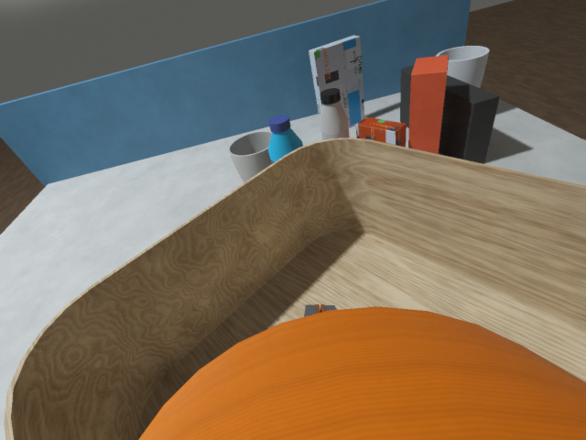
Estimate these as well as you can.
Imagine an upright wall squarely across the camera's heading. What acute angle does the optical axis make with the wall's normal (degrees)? 39
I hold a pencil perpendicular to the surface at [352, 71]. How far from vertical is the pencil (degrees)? 90
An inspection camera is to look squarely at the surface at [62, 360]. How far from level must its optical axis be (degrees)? 0
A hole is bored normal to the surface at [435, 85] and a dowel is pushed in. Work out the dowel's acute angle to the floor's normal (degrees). 90
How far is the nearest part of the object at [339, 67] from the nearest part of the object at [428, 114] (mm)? 176
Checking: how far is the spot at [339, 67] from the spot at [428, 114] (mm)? 243
